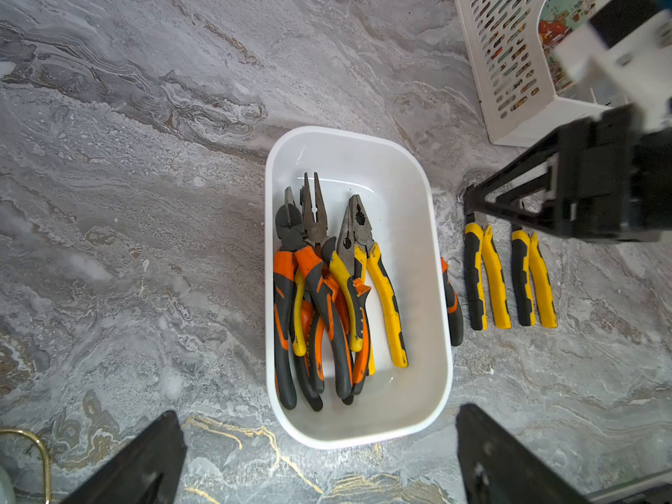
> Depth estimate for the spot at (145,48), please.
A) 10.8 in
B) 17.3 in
A
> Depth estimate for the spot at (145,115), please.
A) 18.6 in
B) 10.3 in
B
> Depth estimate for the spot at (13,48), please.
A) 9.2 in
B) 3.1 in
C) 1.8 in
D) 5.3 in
A
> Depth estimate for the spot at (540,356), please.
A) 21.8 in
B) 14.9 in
B
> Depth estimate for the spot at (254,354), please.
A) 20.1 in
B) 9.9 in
B
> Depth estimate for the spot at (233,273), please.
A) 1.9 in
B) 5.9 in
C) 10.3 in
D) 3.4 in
C
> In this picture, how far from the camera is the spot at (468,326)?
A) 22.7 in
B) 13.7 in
B
